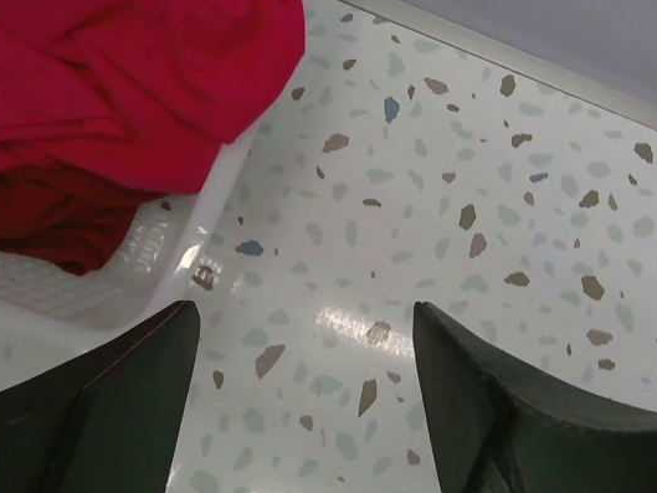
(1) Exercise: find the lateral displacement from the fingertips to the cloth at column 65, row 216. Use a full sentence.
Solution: Lining my fingers up with the cloth at column 65, row 216 takes a sideways move of 151 millimeters to the left.
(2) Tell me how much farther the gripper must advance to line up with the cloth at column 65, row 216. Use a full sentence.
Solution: Counting only the direction the gripper points, the cloth at column 65, row 216 is ahead of the jaw tips by 121 millimeters.
